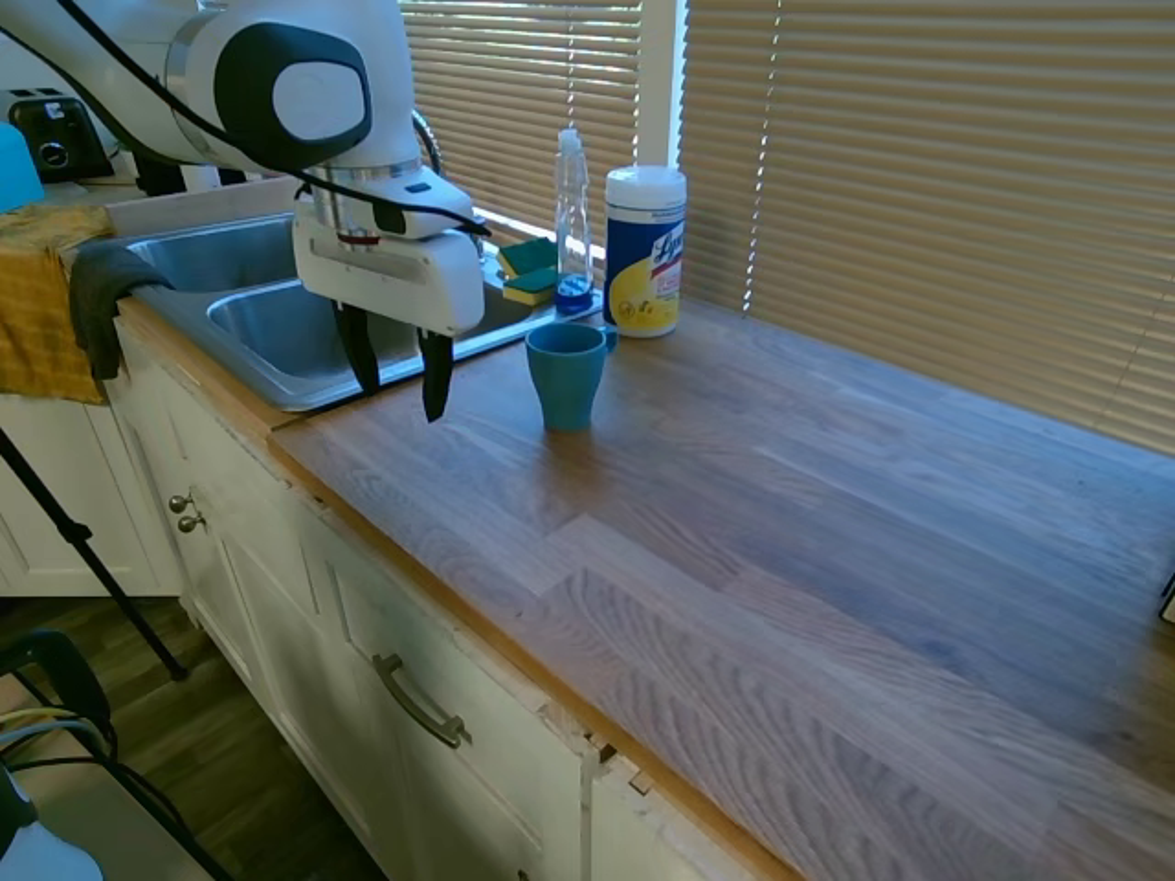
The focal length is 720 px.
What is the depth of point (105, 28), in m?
0.452
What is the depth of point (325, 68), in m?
0.450
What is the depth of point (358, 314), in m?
0.654
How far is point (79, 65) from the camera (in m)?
0.450
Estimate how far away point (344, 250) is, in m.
0.607
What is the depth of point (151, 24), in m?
0.458
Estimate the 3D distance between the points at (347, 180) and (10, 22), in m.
0.201
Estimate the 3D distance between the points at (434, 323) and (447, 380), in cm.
7.6
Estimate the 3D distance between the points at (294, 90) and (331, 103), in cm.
2.7
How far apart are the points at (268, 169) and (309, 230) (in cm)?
15.9
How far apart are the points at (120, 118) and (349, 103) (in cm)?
15.6
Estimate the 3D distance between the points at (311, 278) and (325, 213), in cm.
10.7
